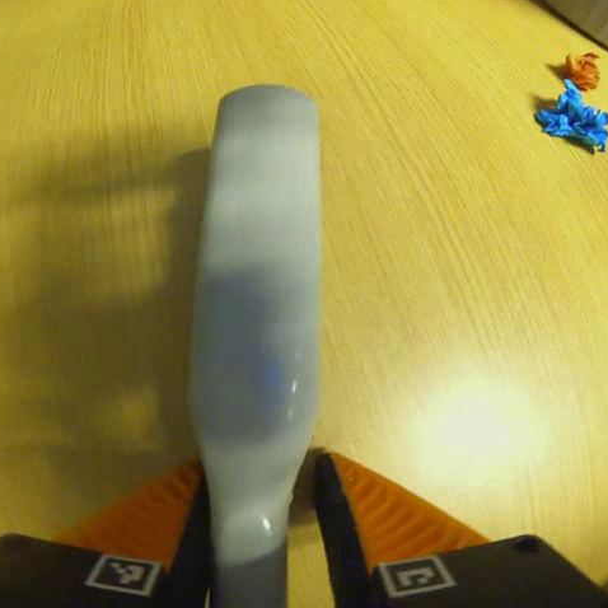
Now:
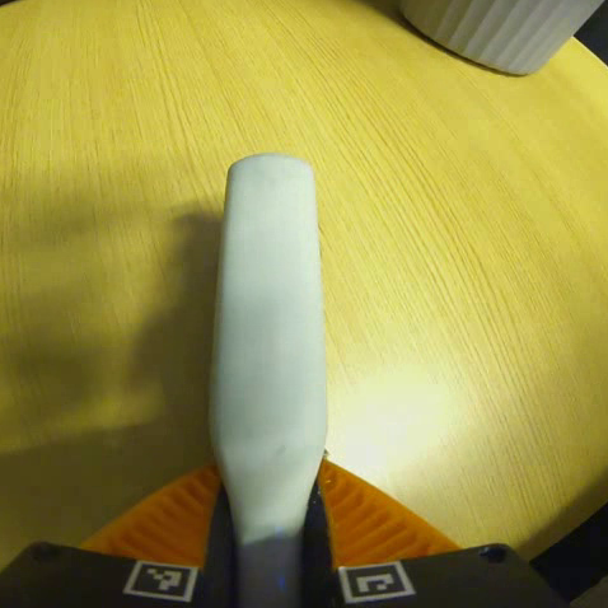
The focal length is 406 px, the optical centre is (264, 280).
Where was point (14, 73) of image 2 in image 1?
[127, 26]
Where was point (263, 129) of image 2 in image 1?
[469, 111]
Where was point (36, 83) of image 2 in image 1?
[162, 37]
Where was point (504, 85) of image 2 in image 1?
out of view
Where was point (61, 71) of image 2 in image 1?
[194, 26]
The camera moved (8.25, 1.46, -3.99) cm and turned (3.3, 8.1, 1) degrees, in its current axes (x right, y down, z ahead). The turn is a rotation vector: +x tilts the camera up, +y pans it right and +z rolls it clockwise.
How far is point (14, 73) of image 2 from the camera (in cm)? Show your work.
Same point in image 1: (127, 26)
Lens distortion: too large to triangulate
Depth ≈ 25.3 cm
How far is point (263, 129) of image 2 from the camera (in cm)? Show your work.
Same point in image 1: (469, 111)
Lens distortion: too large to triangulate
Depth ≈ 24.2 cm
